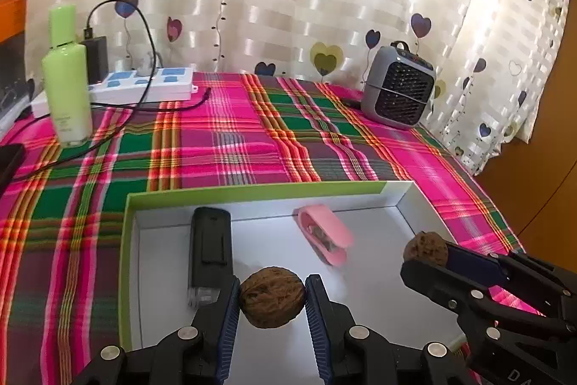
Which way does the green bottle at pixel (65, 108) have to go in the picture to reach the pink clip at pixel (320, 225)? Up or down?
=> down
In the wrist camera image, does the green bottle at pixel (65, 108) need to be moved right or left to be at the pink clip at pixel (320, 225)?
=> right
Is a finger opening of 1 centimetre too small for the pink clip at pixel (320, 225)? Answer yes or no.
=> yes
